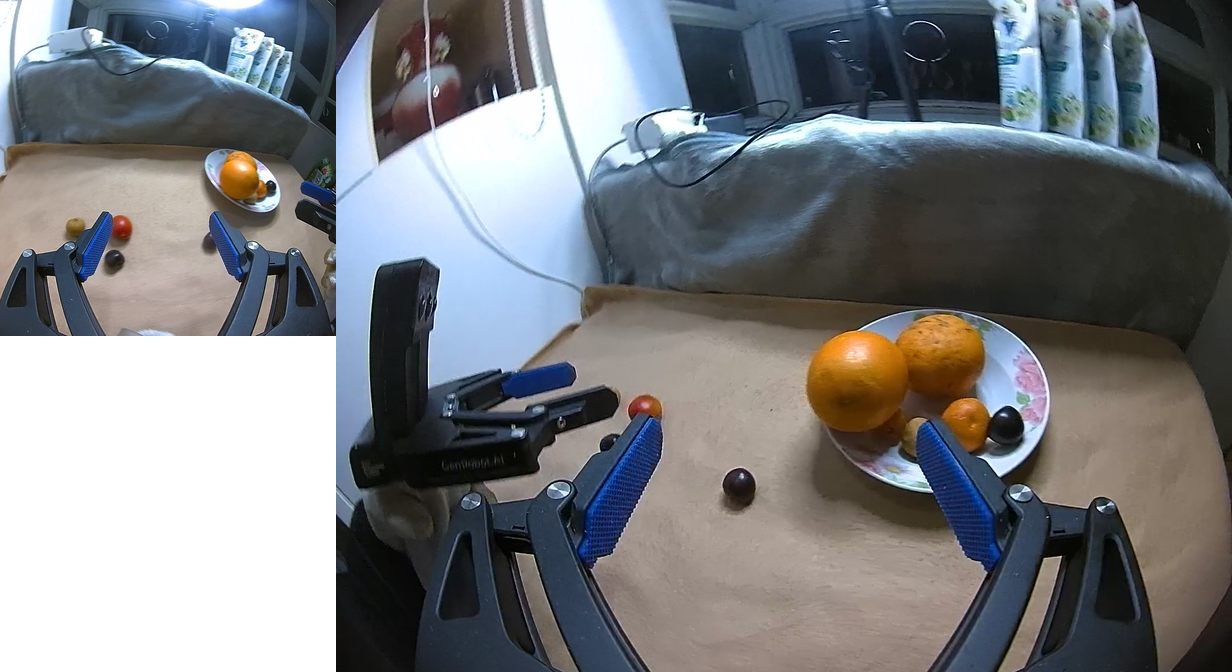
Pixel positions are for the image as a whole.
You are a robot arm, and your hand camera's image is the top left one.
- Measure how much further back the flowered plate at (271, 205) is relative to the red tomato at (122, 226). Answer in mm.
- Approximately 66 mm
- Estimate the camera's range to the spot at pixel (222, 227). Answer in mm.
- Approximately 93 mm
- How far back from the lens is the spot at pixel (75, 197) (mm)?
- Approximately 218 mm
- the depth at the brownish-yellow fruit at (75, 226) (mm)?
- Approximately 167 mm
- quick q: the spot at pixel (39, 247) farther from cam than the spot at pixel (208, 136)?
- No
